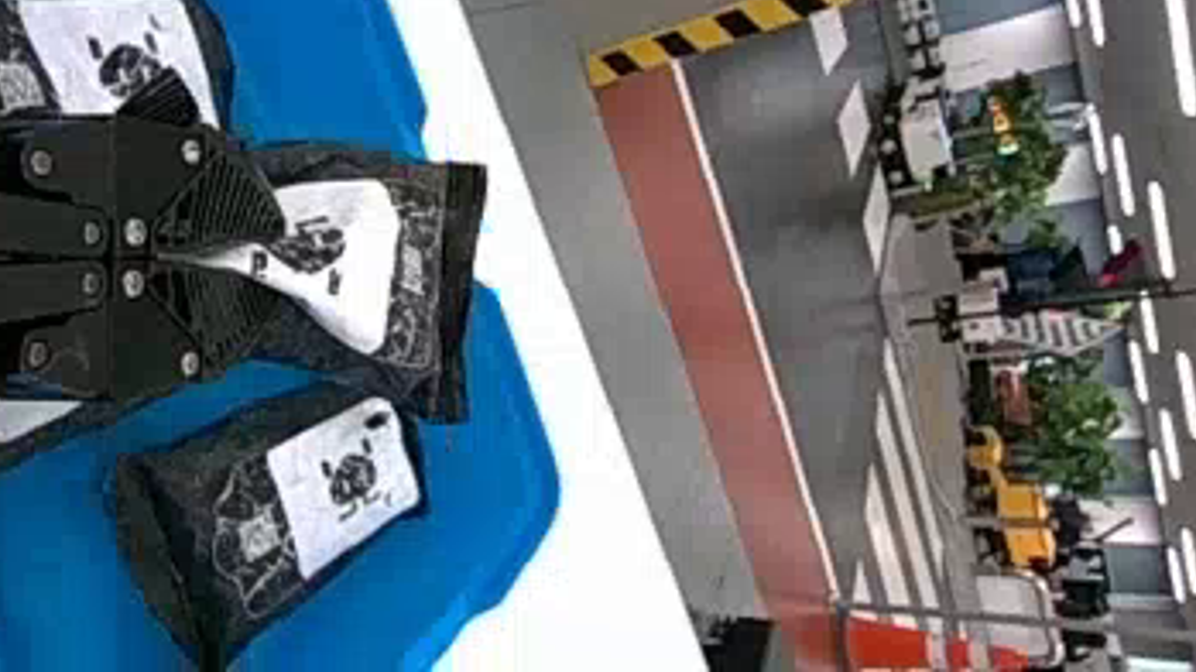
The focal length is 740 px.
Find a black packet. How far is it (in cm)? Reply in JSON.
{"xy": [255, 505], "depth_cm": 27.8}
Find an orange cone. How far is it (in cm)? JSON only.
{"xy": [879, 642], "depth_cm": 354.8}
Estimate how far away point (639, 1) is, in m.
2.23
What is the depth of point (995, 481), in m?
8.33
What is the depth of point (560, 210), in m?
2.11
